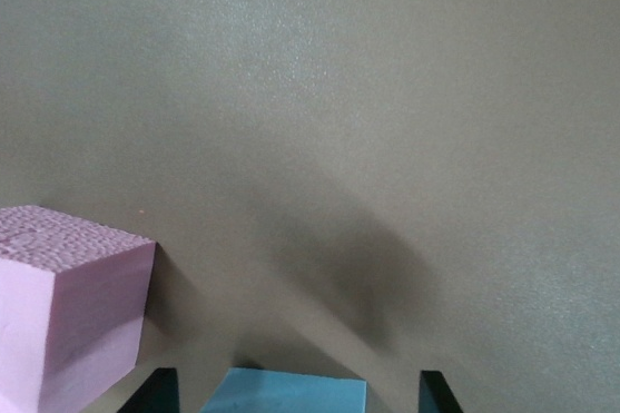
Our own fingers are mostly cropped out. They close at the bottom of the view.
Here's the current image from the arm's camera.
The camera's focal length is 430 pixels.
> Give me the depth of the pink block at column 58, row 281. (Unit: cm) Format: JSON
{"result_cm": 13.1}
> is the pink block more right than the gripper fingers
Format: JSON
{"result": false}
